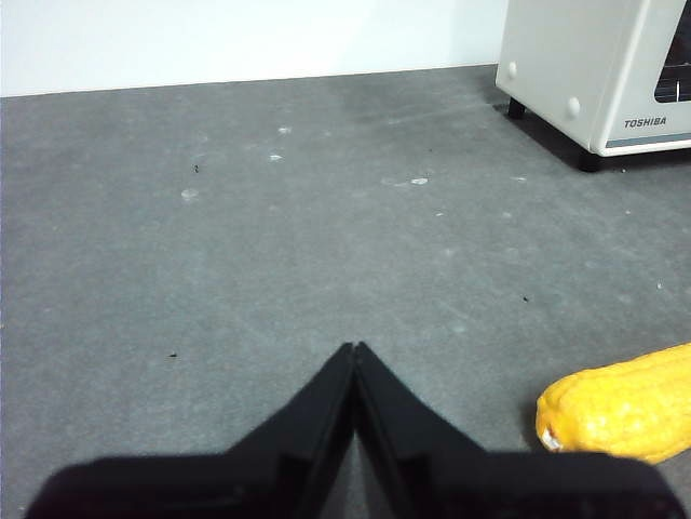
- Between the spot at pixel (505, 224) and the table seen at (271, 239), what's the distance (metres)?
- 0.185 m
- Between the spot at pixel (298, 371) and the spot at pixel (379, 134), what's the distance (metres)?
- 0.339 m
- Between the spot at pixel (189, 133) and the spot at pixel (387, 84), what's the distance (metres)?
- 0.286 m
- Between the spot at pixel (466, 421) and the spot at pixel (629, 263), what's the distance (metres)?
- 0.191 m
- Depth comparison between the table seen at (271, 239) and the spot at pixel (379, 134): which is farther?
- the spot at pixel (379, 134)
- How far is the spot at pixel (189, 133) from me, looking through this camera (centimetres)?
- 54.1 cm
